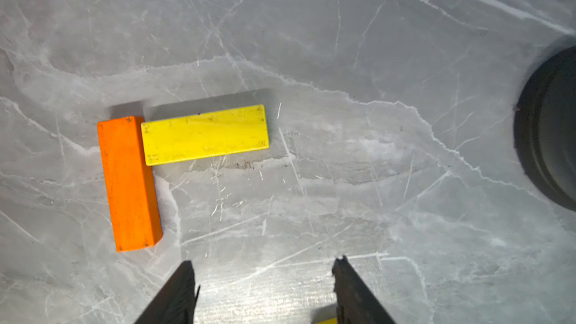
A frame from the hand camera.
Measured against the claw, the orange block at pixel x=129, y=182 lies left.
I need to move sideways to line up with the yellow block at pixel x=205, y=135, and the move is 0.04 m left.
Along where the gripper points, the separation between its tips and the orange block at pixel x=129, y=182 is 0.08 m.
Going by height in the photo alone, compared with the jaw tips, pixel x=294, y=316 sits lower.
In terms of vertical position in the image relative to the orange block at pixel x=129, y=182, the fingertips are further down.
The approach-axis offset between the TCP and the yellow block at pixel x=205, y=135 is 0.10 m.
